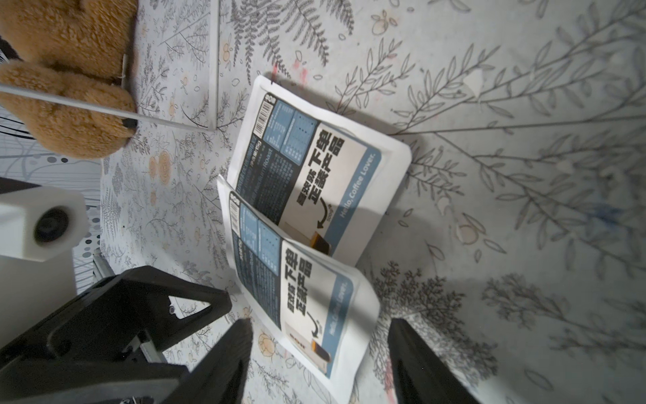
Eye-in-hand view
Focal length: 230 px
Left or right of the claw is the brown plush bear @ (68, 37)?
left

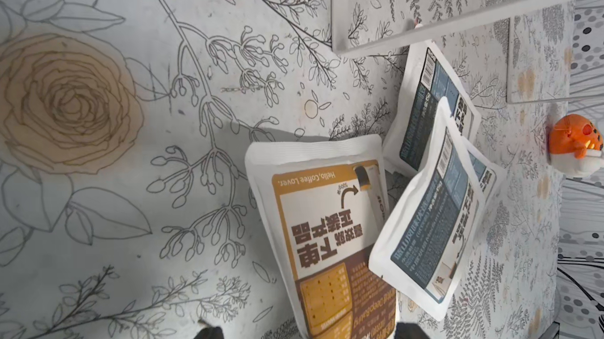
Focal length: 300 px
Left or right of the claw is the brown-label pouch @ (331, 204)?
right

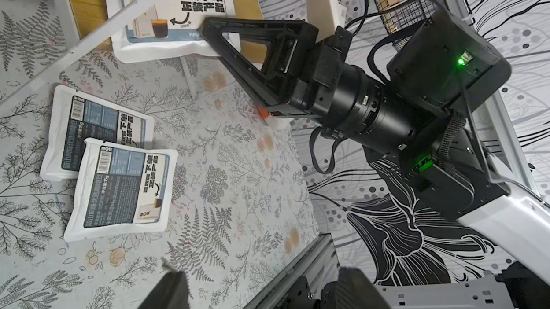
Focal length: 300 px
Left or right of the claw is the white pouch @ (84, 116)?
left

